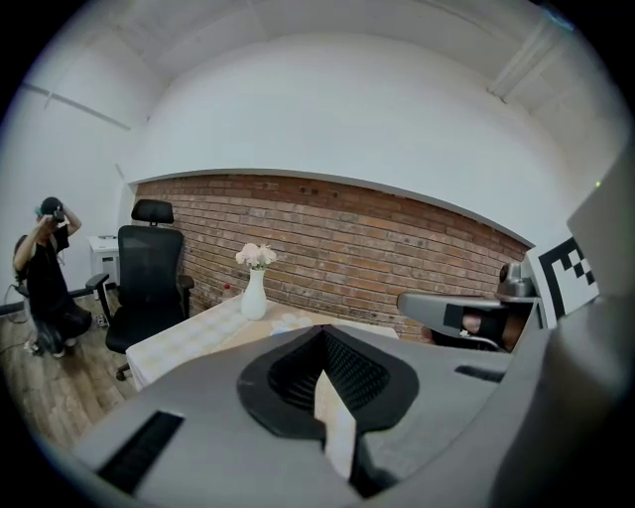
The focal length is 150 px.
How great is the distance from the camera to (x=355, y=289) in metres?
0.83

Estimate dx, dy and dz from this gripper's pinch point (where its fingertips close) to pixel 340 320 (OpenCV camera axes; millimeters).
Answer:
(98, 269, 560)

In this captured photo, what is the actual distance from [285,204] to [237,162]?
38.3 centimetres

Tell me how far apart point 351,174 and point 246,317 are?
2.550 feet

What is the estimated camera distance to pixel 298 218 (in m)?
0.85

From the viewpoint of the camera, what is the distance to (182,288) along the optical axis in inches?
26.19

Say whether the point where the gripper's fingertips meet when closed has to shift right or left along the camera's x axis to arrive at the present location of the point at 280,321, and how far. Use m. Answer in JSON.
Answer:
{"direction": "left", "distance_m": 0.164}

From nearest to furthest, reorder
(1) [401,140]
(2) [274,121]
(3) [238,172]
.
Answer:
(1) [401,140]
(2) [274,121]
(3) [238,172]

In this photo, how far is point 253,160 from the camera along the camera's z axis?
71.7cm

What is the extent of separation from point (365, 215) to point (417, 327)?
0.77m

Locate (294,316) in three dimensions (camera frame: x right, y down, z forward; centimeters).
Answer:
(-10.9, 28.5, 64.3)

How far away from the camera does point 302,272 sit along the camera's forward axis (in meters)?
0.86

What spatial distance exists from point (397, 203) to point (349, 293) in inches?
22.77

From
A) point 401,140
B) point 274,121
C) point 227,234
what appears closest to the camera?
point 401,140

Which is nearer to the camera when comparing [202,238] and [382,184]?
[382,184]

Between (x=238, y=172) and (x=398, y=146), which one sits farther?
(x=238, y=172)

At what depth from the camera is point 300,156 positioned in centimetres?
68.3

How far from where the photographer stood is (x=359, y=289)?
2.706ft

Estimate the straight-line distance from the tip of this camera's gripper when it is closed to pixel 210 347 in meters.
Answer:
0.45

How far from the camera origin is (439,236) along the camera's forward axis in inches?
29.46

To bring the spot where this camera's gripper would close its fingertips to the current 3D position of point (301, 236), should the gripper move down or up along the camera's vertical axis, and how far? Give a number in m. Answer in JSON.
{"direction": "up", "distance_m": 0.146}

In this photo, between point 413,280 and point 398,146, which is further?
point 413,280

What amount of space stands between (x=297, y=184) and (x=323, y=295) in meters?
0.67

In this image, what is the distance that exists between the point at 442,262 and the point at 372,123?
0.88 m

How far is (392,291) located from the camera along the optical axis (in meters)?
0.80

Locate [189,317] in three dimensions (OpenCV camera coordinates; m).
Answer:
(-0.943, 0.476, 0.843)

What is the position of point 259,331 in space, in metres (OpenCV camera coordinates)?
(-0.210, 0.282, 0.479)
